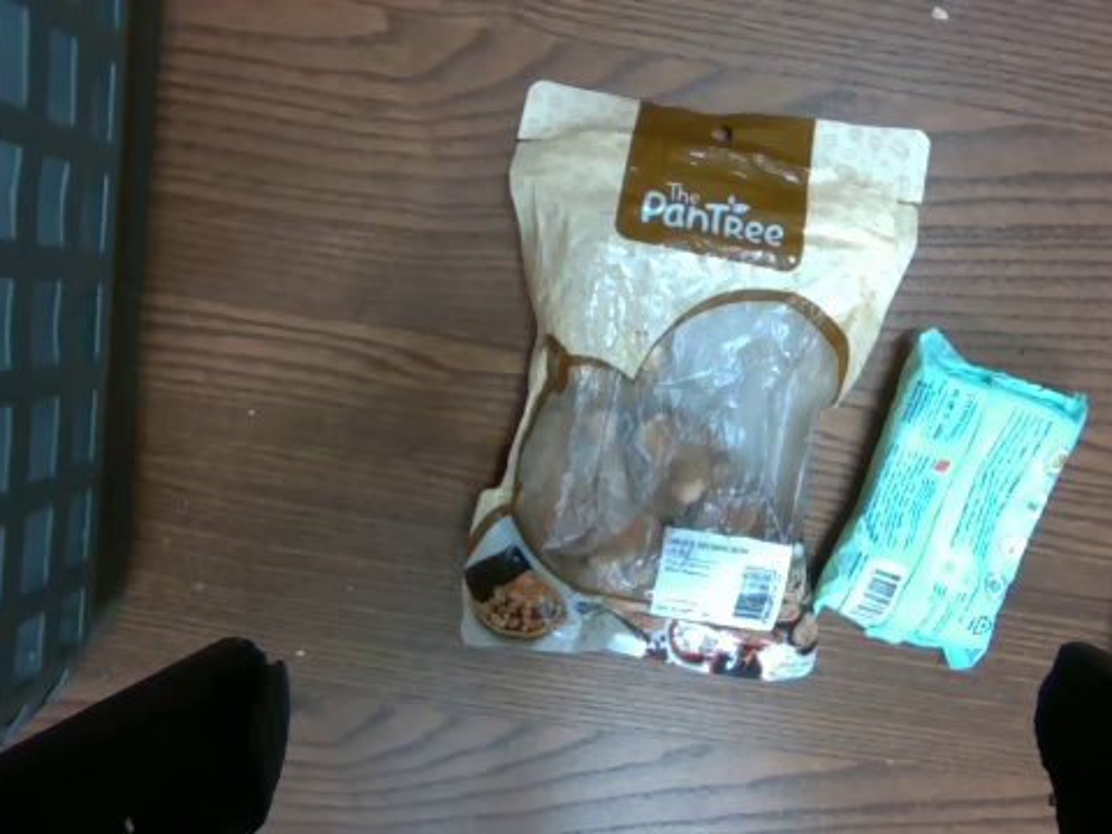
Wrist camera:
Left/right direction to push the beige Pantree snack pouch seen at (719,228) to the teal packet seen at (983,429): right.
Along the image's vertical axis, the beige Pantree snack pouch seen at (719,228) is displaced from the teal packet seen at (983,429) in this direction: up.
